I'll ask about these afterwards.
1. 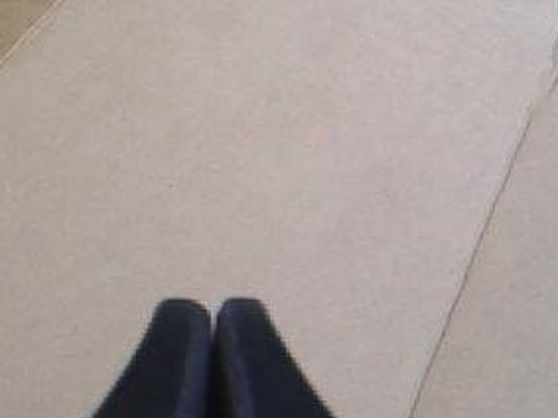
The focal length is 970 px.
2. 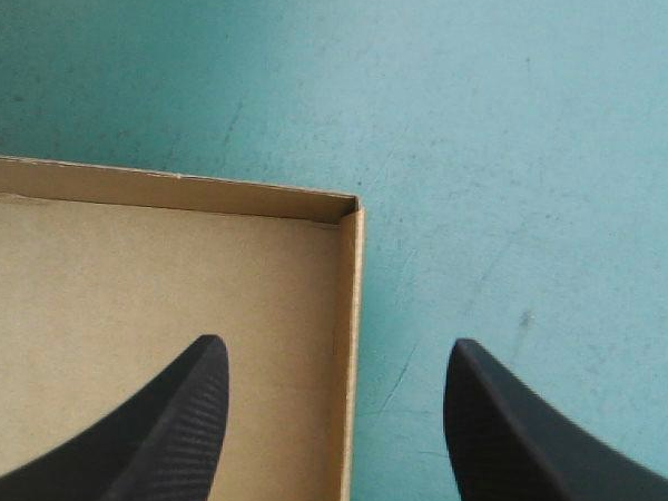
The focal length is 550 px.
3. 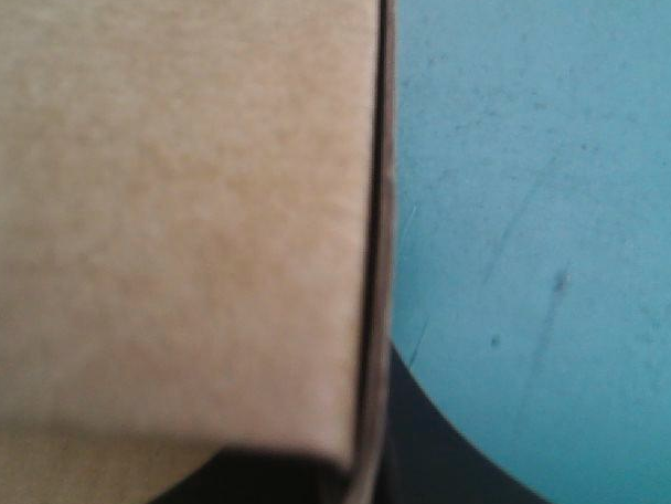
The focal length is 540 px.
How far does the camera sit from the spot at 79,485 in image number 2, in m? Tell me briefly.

Depth: 0.067m.

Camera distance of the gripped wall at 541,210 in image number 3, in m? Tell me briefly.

Close to 0.236m.

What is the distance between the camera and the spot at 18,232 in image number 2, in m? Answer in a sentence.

Its depth is about 0.307m.

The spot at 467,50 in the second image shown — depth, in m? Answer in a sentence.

It's about 0.308m away.

